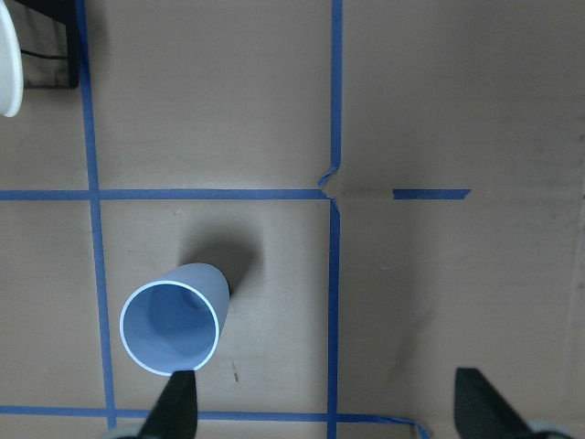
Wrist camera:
Give the lateral move that would center the gripper on the cup at column 174, row 317. Use cm.
The horizontal offset in the image from the tool tip to the cup at column 174, row 317 is 12.9cm to the left.
